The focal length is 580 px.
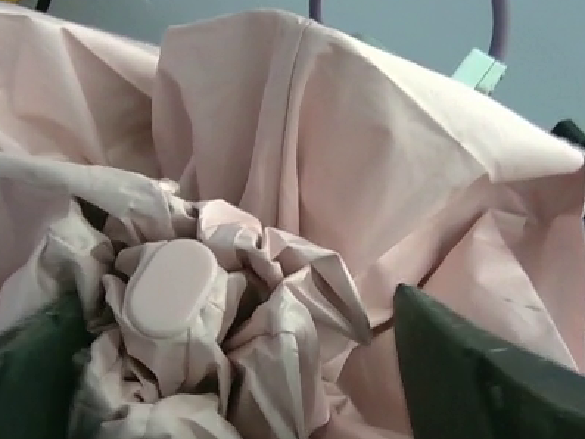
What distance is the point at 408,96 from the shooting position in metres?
0.165

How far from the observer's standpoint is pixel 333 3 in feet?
2.290

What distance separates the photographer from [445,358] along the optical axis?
11.2cm

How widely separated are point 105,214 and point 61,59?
2.70 inches

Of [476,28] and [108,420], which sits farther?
[476,28]

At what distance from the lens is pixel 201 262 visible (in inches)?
5.19

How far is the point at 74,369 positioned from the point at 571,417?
105mm

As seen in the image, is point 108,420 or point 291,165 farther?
point 291,165

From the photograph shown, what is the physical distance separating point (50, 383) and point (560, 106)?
727 millimetres

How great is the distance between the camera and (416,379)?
0.131 meters

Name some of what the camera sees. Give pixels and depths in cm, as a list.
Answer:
- small rounded pink cap (174, 283): 12.9 cm

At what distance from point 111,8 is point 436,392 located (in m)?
0.765

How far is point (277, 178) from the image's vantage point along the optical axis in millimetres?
170

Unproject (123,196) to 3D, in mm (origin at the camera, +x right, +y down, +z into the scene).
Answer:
(-42, -6, 140)

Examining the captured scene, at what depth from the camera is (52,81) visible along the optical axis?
0.182 meters

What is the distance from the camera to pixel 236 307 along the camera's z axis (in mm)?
136

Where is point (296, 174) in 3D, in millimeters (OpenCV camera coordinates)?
(1, -13, 173)

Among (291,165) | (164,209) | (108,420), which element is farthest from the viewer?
(291,165)
